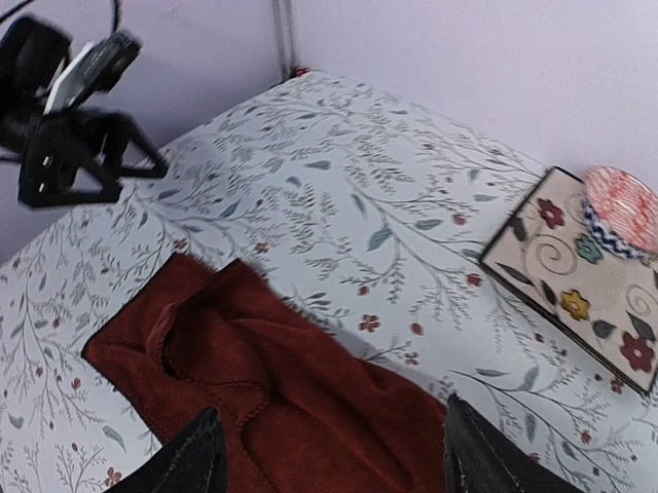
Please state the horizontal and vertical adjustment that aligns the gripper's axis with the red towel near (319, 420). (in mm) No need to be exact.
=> Left: 9 mm, then down: 116 mm
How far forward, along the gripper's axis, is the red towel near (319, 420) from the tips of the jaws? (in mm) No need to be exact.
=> About 86 mm
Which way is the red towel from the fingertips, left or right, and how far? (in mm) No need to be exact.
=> Left: 9 mm
